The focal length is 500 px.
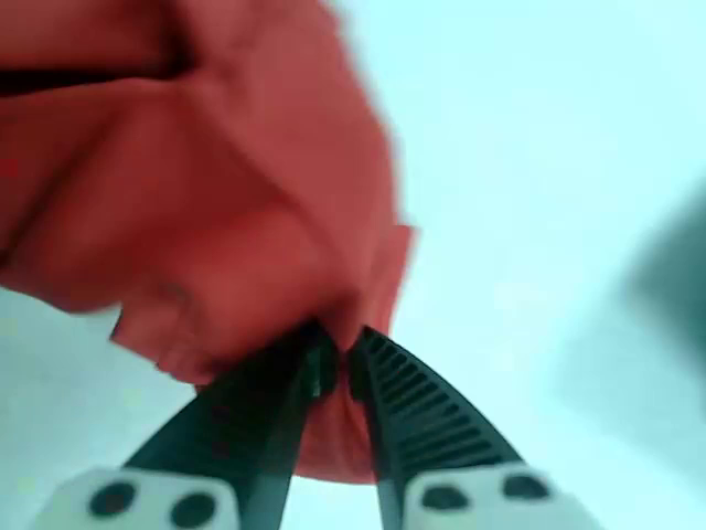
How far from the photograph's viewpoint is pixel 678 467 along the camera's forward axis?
6.75 inches

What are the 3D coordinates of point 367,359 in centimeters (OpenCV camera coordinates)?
(0.1, 2.1, 11.4)

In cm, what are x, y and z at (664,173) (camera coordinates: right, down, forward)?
(8.7, -2.6, 14.4)

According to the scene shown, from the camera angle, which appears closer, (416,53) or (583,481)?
(416,53)

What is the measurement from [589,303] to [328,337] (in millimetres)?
83

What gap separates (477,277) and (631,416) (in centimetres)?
7.3

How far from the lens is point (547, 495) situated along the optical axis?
0.240 feet

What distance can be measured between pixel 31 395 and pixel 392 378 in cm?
12.0

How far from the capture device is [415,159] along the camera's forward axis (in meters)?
0.14

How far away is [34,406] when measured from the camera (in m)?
0.15

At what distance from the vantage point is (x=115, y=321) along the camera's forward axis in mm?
148

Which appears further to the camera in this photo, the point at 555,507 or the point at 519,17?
the point at 519,17

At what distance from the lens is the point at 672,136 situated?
0.14 metres

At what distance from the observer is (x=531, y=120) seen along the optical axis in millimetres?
138

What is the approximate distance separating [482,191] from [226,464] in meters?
0.10

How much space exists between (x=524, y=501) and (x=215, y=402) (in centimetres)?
5.9

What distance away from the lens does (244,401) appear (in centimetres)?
9.8

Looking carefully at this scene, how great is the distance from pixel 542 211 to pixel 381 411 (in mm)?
82

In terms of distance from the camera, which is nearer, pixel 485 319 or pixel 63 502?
pixel 63 502

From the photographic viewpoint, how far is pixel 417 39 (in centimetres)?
13.1

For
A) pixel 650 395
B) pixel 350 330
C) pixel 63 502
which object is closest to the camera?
pixel 63 502

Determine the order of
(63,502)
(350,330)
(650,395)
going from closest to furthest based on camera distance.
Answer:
(63,502), (350,330), (650,395)

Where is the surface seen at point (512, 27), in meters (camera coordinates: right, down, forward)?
(0.039, -0.063, 0.131)
